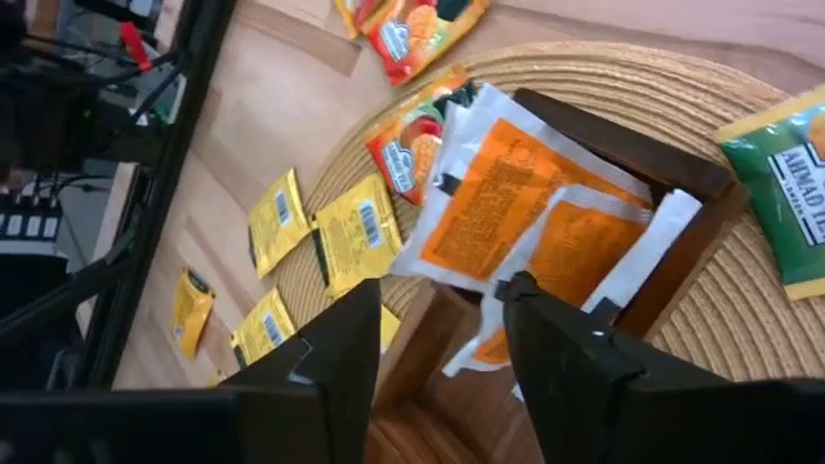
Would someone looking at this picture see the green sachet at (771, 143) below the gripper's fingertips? No.
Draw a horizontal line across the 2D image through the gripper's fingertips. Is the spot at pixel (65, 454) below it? Yes.
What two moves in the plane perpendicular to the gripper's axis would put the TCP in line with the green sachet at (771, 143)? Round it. Shift 12 centimeters right and 3 centimeters up.
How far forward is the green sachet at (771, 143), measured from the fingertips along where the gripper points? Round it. That'd be 5 centimeters.
